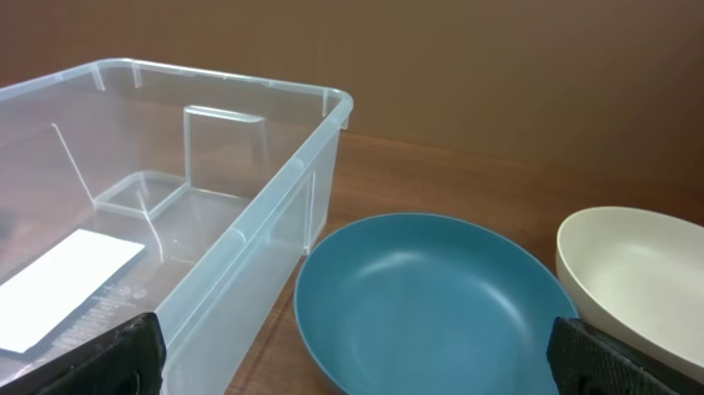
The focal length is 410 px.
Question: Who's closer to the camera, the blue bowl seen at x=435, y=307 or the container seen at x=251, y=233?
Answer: container

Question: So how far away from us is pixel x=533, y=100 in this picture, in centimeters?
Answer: 54

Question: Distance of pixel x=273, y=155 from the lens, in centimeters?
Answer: 42

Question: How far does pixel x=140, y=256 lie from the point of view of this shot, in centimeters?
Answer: 36

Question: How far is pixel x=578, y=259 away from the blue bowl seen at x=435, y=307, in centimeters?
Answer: 15

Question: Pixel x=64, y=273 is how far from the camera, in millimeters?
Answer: 340

